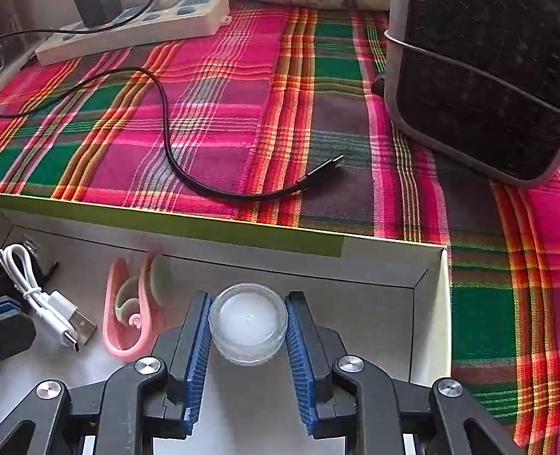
The z-distance from the camera to point column 195, row 231 is 127 millimeters.
From point column 195, row 231 to point column 513, row 328 it is 150 millimeters.
In camera coordinates, point column 513, row 328 has a depth of 122 millimeters.
Point column 435, row 26 appears at a camera distance of 121 millimeters.
From where the picture was taken, point column 339, row 104 is about 210 millimeters away.
Point column 345, row 402 is at a depth of 73 millimeters.
The z-distance from the camera to point column 414, row 342 is 119 millimeters.
The camera is separated from point column 150, row 229 by 132 millimeters.
